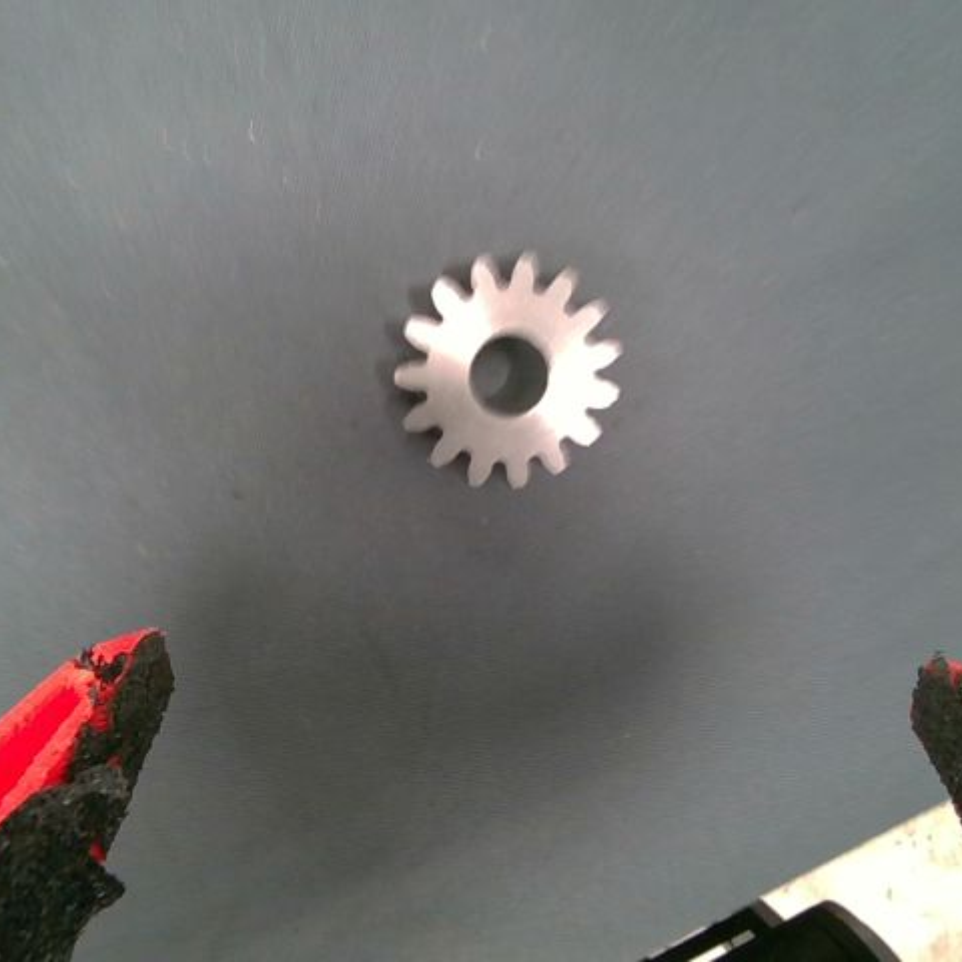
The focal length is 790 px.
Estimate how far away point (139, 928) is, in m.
0.186
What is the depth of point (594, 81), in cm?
16.4
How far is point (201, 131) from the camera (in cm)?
14.8
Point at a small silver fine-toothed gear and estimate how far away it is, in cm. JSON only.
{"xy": [514, 311], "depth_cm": 14.7}
